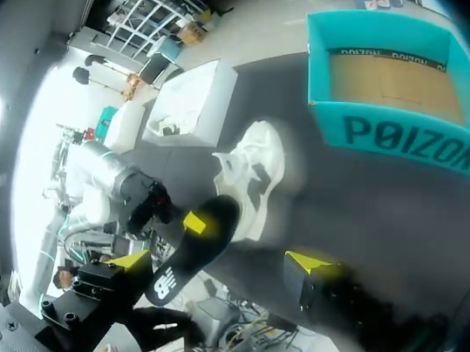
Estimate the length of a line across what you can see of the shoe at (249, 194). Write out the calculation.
Real size: about 25.8 cm
Edge pixels: (248, 129), (251, 239)
Size in pixels = sqrt((251 - 248)^2 + (239 - 129)^2) = 110 px
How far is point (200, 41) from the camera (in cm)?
246.4
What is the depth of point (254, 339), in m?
0.88
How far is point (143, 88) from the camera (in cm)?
366.7
